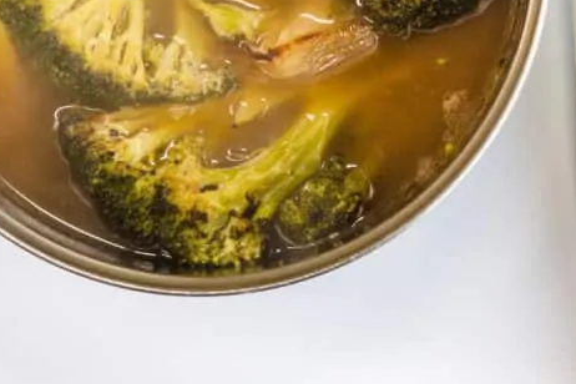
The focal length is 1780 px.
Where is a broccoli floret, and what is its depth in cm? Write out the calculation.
Pixel: (197, 191)
Endpoints: (71, 168), (344, 205)
Apparent span = √((344 − 71)² + (205 − 168)²) = 275 px
Actual span ≈ 7.8 cm
Depth = focal length × actual span / apparent span = 1780 × 7.8 / 275 = 50.5 cm
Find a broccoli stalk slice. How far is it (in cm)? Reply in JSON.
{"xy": [96, 3], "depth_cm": 50.5}
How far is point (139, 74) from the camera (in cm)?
50.4
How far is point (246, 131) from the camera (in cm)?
50.7
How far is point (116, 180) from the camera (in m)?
0.499
